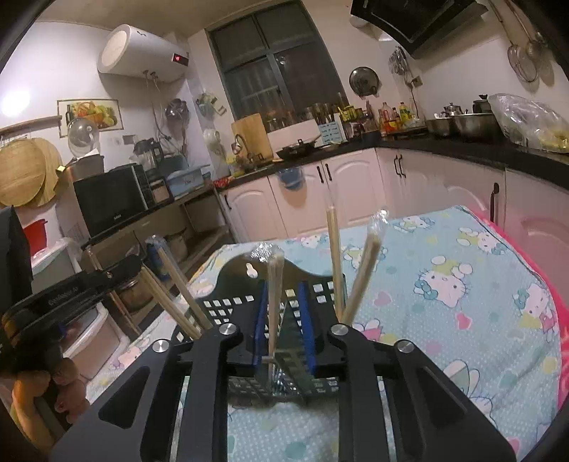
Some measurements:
In this image, the depth of the blue cartoon-cat cloth located at (445, 284) is roughly 26 centimeters.
From the viewpoint of this photo, pixel (439, 378) is 4 centimeters away.
Measured point to point, pixel (439, 378) and pixel (106, 329) are 104 centimeters apart.
The depth of pixel (344, 120) minus the depth of pixel (253, 387) comes out to 156 centimeters.
The Euclidean distance from pixel (344, 120) to the blue cartoon-cat cloth located at (445, 284) measures 189 centimeters.
Pixel (169, 78) is at a depth of 146 centimeters.
The depth of pixel (240, 88) is 198 centimeters.
